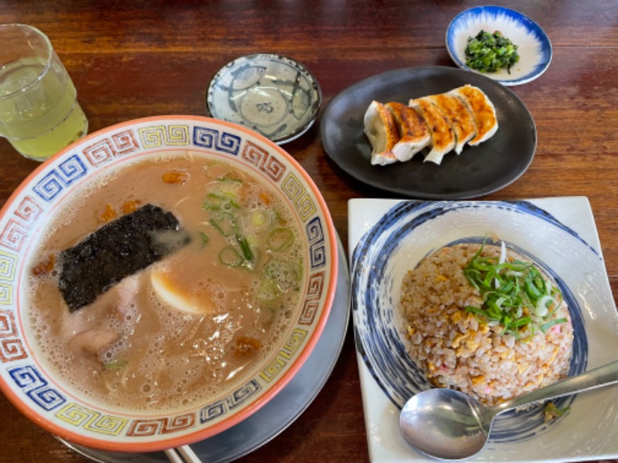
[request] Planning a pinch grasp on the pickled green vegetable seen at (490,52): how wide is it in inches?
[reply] About 2 in
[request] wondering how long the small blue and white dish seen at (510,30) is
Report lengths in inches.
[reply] About 4 in
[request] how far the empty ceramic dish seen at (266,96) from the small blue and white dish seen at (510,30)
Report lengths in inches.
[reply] About 10 in
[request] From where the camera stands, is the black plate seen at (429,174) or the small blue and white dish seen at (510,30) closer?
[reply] The black plate
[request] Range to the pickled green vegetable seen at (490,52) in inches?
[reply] About 27 in
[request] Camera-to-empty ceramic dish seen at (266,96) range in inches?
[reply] About 25 in
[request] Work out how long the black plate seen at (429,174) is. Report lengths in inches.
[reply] About 7 in
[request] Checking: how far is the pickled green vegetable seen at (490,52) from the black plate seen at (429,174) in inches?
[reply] About 6 in
